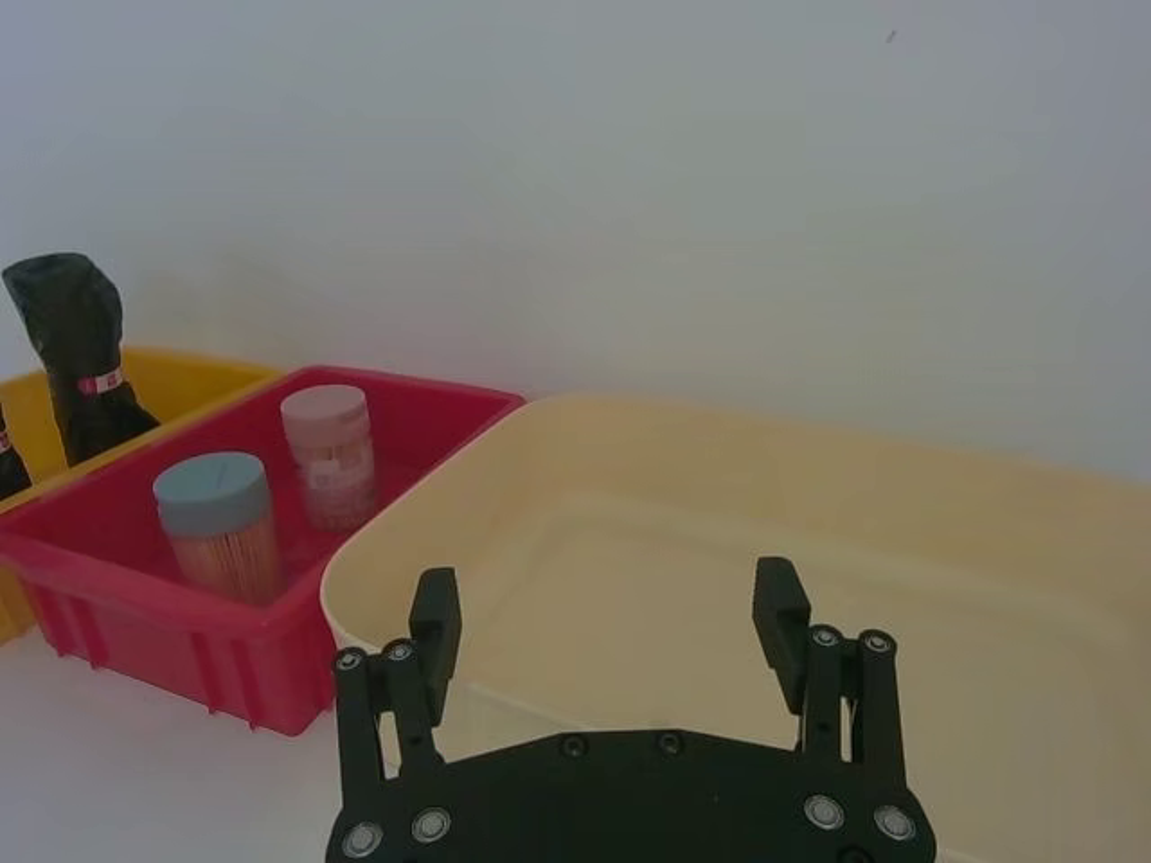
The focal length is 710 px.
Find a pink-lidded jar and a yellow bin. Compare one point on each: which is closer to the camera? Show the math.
Pink-lidded jar: pixel (326, 418), depth ≈ 40.8 cm
Yellow bin: pixel (177, 385), depth ≈ 53.6 cm
Compare the depths: 40.8 < 53.6
Closer to the camera: pink-lidded jar
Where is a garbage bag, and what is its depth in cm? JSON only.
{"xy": [65, 301], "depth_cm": 40.3}
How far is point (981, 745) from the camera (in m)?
0.30
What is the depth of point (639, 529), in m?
0.45
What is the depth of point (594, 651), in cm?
35.7
